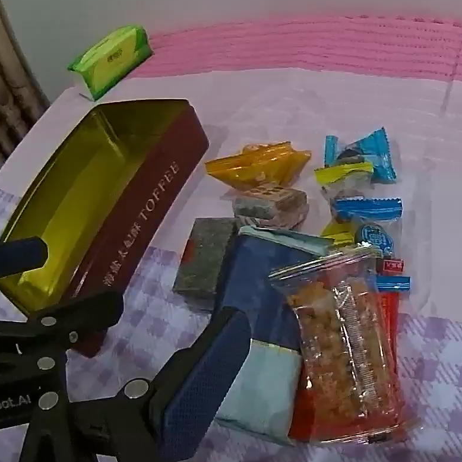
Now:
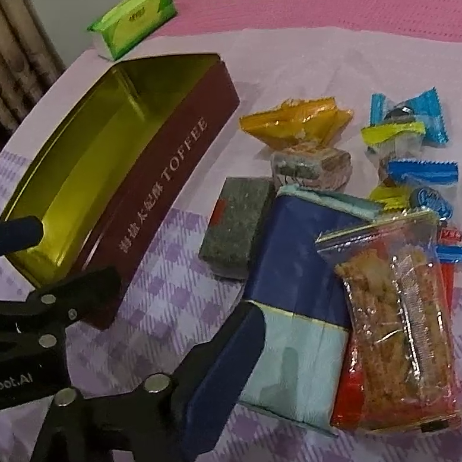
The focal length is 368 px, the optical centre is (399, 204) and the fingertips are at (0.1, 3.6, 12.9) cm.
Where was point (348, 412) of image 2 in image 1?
[302, 426]
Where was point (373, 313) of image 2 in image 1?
[320, 338]
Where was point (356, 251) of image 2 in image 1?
[305, 284]
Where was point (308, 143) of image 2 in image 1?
[267, 185]
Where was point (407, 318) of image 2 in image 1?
[348, 342]
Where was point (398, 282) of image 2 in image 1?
[339, 311]
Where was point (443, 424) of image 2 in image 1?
[387, 437]
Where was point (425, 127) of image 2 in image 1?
[373, 166]
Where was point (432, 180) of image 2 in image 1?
[377, 216]
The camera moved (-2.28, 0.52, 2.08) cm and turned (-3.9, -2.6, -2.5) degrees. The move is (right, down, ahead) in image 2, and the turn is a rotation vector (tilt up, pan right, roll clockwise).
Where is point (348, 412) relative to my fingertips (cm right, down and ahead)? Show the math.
In image 1: (302, 426)
Lens distortion: too large to triangulate
Estimated depth ≈ 15.1 cm
Right of the camera ≈ -2.4 cm
Down from the camera ≈ 9.7 cm
Offset = (right, down, depth) − fingertips = (-2.4, 9.7, 15.1) − (0.1, 3.6, 12.9) = (-2.5, 6.1, 2.2) cm
Between the fingers? no
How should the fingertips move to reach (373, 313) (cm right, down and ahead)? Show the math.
In image 1: (320, 338)
Lens distortion: too large to triangulate
Estimated depth ≈ 15.4 cm
Right of the camera = (x − centre x) × depth ÷ focal length = (373 − 399) × 15.4 ÷ 368 = -1.1 cm
Down from the camera = (y − centre y) × depth ÷ focal length = (313 − 204) × 15.4 ÷ 368 = 4.6 cm
Offset = (right, down, depth) − fingertips = (-1.1, 4.6, 15.4) − (0.1, 3.6, 12.9) = (-1.2, 1.0, 2.5) cm
Between the fingers? no
